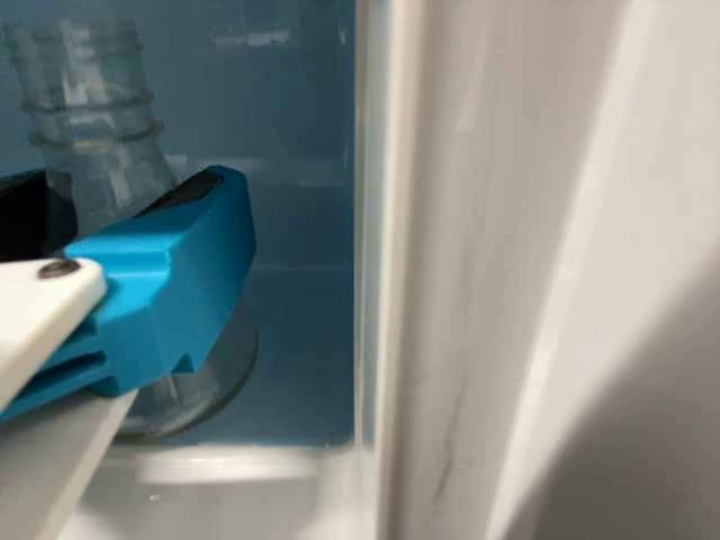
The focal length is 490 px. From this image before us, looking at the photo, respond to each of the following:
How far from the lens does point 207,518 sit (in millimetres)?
157

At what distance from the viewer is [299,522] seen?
6.18 inches

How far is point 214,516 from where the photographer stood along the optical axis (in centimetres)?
15.8

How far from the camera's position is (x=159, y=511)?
0.519ft

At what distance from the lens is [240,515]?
0.158m

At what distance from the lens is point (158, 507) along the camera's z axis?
0.523 ft

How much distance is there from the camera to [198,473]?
16.9 centimetres

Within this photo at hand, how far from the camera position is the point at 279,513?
0.159 m
